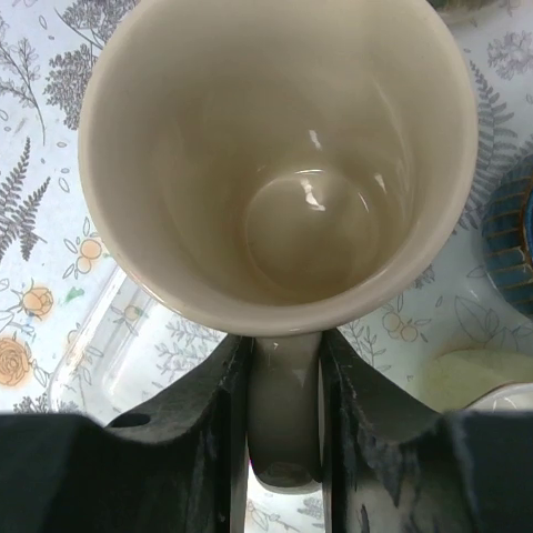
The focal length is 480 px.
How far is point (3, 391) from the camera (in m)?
0.275
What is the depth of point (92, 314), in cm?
26.8
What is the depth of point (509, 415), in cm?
3.4
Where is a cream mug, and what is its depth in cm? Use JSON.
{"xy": [278, 141], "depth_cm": 16.3}
